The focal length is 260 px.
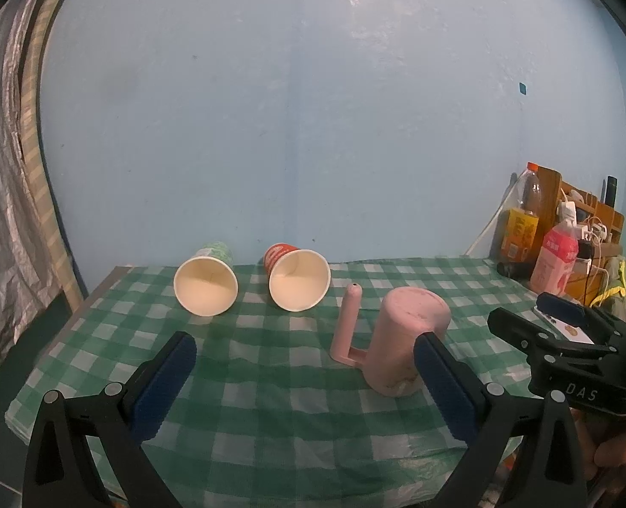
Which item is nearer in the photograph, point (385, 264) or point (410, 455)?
point (410, 455)

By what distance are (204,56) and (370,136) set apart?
32.7 centimetres

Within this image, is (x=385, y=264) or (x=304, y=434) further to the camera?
(x=385, y=264)

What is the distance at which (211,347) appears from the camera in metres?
0.277

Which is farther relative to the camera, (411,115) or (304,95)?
(411,115)

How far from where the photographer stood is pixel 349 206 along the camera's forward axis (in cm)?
47.5

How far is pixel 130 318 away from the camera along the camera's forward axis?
0.299 meters

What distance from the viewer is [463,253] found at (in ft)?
1.853

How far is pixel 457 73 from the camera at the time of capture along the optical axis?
1.259ft

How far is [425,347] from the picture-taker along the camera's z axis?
0.095 m

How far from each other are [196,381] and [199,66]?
1.529ft

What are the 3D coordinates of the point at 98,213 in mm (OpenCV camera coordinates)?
(-426, -83, 388)

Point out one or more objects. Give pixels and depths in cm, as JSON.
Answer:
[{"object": "red paper cup", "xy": [297, 276], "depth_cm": 39.4}, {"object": "green paper cup", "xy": [207, 281], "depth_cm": 36.4}, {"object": "pink handled cup", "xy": [408, 336], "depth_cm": 20.2}, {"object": "green checked tablecloth", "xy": [288, 395], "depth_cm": 22.8}]

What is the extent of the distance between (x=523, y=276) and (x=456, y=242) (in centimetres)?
20.0

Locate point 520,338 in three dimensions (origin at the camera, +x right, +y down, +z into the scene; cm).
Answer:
(12.6, 5.0, 11.4)

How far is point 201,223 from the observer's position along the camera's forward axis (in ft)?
1.442

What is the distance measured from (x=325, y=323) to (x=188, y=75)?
0.454 meters

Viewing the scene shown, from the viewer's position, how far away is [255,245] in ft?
1.557
